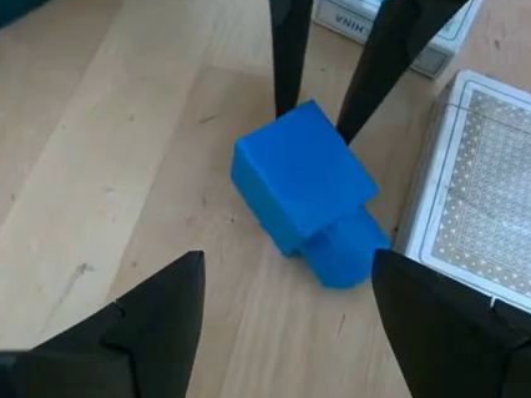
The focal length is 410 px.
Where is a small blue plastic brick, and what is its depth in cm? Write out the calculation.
Position in the image: (304, 184)
Endpoints: (268, 233), (361, 166)
Size in pixels = sqrt((361 - 268)**2 + (233 - 166)**2) = 115 px
Real size ~ 3.8 cm
Depth = focal length * real size / size in pixels = 410 * 3.8 / 115 = 13.5 cm
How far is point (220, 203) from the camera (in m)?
0.155
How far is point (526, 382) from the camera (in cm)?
5.5
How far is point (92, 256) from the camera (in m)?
0.145
